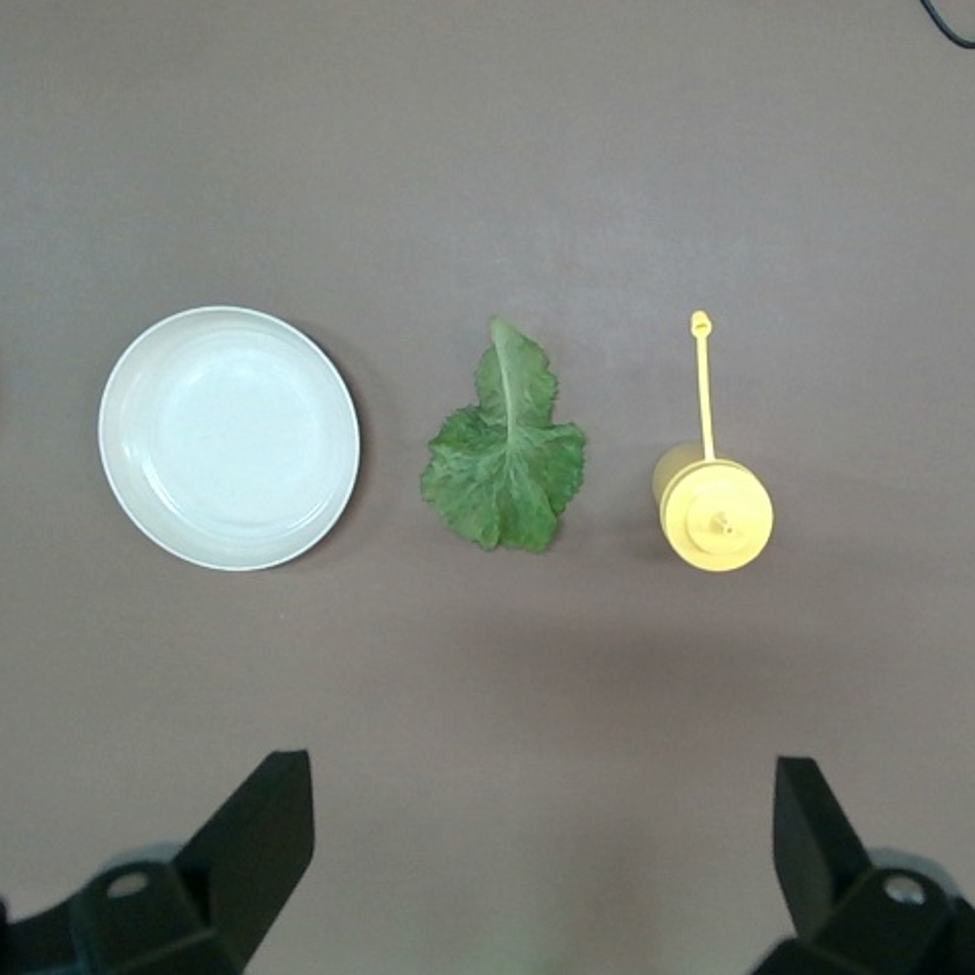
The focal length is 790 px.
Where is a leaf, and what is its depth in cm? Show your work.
Pixel: (504, 472)
Edge pixels: (467, 537), (551, 372)
Size in the image = √((551 - 467)² + (537 - 372)²) = 185 px
True size ≈ 14.2 cm
Distance = focal length × true size / size in the image = 790 × 14.2 / 185 = 60.6 cm
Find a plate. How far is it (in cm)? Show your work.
Pixel: (228, 421)
Edge pixels: (228, 307), (228, 569)
Size in the image = 569 - 307 = 262 px
True size ≈ 19.9 cm
Distance = focal length × true size / size in the image = 790 × 19.9 / 262 = 60.0 cm
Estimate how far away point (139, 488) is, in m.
0.60
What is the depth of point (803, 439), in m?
0.60
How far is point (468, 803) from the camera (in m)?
0.65
